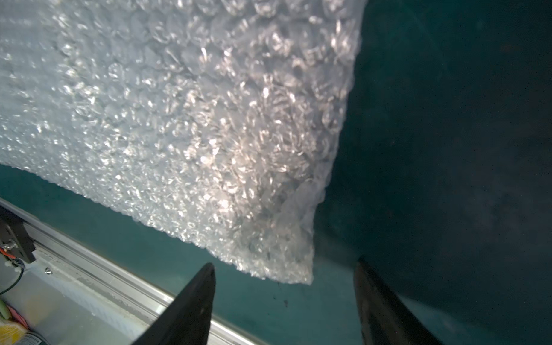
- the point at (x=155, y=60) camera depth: 7.9 centimetres.
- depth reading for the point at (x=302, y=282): 10.9 centimetres.
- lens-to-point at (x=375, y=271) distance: 8.8 centimetres.
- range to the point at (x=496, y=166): 6.1 centimetres.
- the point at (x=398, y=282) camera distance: 8.9 centimetres.
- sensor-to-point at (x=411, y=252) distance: 8.1 centimetres.
